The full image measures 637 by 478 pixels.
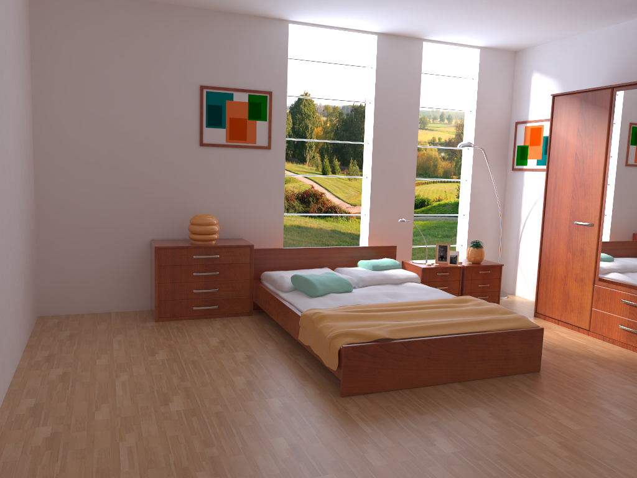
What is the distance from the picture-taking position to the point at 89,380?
10.6ft

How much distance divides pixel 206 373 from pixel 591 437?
2155 mm

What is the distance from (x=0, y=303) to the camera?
288cm

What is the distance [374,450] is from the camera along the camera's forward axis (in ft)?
8.29

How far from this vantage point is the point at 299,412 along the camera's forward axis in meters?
2.90

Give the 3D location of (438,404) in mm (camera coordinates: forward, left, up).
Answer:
(3058, -664, -915)

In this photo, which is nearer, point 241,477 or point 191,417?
point 241,477

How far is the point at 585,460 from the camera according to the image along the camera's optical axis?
2.50 meters

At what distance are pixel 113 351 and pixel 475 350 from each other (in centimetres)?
238

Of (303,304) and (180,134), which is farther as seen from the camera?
(180,134)

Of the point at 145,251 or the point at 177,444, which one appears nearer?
the point at 177,444

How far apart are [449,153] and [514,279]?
2397mm

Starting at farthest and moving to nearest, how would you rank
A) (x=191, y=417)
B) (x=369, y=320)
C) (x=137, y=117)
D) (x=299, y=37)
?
(x=299, y=37) → (x=137, y=117) → (x=369, y=320) → (x=191, y=417)

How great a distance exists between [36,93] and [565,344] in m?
4.54

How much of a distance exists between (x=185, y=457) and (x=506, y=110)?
497cm

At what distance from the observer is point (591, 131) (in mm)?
4437

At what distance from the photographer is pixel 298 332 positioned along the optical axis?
12.4 ft

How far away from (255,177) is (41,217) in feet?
5.89

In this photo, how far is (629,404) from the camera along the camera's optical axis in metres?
3.14

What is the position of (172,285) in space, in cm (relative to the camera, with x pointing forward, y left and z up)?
(448, 119, -38)

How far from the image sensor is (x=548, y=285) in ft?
16.0

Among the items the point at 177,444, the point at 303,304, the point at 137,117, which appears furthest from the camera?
the point at 137,117

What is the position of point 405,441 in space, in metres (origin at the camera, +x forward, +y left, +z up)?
(2.62, -0.41, -0.96)
